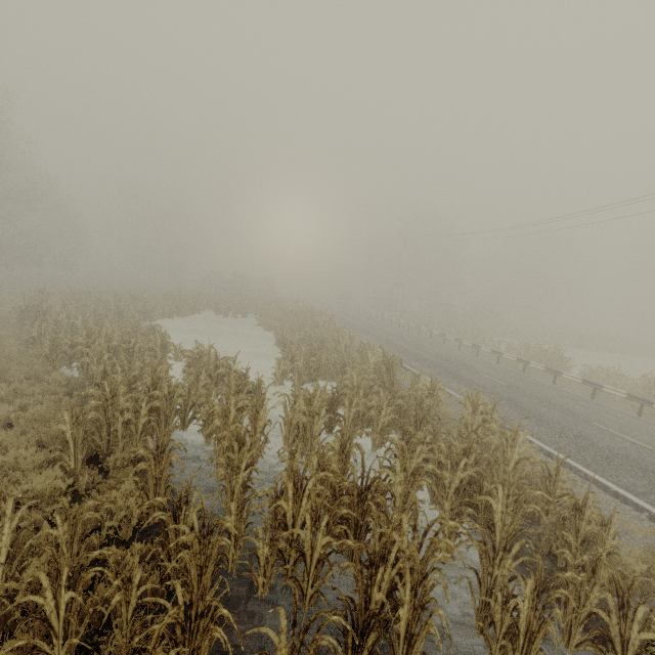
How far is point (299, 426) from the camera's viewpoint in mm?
8203

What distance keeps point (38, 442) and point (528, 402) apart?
52.3 ft

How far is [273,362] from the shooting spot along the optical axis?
1878cm

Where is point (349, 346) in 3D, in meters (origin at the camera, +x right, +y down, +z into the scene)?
(1.18, 1.01, 17.52)

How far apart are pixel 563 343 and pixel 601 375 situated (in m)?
21.5

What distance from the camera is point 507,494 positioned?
209 inches

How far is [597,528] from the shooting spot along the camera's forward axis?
491 centimetres

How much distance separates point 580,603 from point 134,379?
10349 mm

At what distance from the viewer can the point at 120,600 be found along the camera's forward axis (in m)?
3.45

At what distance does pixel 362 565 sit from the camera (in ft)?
13.1

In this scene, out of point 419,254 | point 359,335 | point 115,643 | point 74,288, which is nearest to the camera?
point 115,643

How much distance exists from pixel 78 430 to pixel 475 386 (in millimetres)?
14476

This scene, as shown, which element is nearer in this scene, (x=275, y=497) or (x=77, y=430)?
(x=275, y=497)

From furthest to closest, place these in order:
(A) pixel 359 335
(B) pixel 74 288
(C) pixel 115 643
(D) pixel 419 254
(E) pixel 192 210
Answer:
(E) pixel 192 210 > (D) pixel 419 254 > (B) pixel 74 288 > (A) pixel 359 335 > (C) pixel 115 643

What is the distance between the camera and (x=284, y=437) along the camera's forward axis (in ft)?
28.2

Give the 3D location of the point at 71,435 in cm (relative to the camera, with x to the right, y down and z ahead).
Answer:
(-496, 209, 634)

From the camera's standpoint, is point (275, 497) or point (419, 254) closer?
point (275, 497)

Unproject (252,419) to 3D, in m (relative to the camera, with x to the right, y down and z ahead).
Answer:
(-1.69, 2.06, 7.36)
